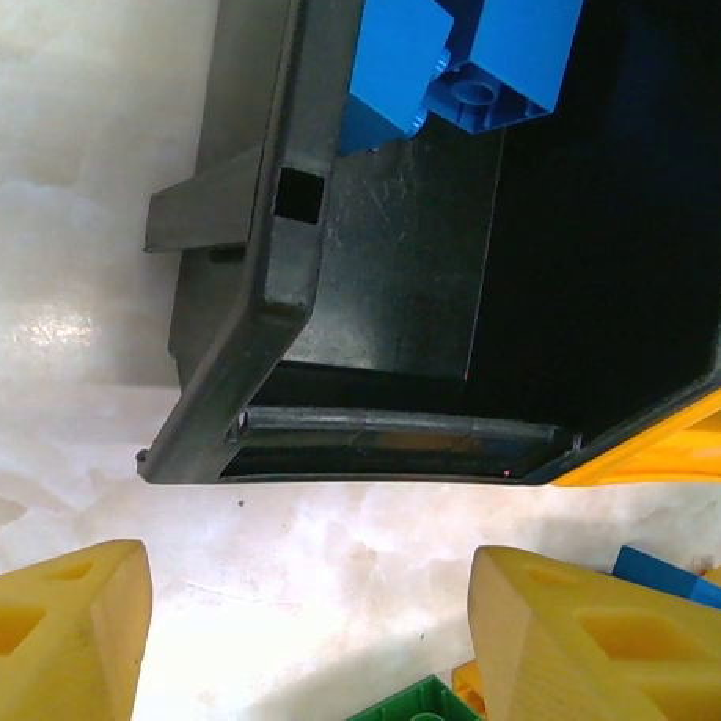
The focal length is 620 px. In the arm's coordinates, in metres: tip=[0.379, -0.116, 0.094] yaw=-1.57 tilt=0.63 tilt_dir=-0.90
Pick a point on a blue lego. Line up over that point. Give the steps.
Blue lego: at (638, 567)
Where the gripper would land: (206, 492)
Offset right in the image: about 0.192 m
Offset up in the image: about -0.067 m
Image right, in the arm's axes = (cos(yaw), sin(yaw)) = (cos(-1.57), sin(-1.57)) = (0.001, -1.000)
Image up, in the arm's axes = (-sin(yaw), cos(yaw)) = (1.000, 0.001)
Move = offset right * image right + offset up * image up = 0.192 * (0.001, -1.000) + (-0.067) * (1.000, 0.001) = (-0.067, -0.192) m
Goal = tip + move = (0.379, -0.116) + (-0.067, -0.192) = (0.312, -0.308) m
Distance to move = sqrt((-0.067)^2 + (-0.192)^2) = 0.203 m
Lined up already (within 0.02 m)? 0.203 >= 0.02, so no
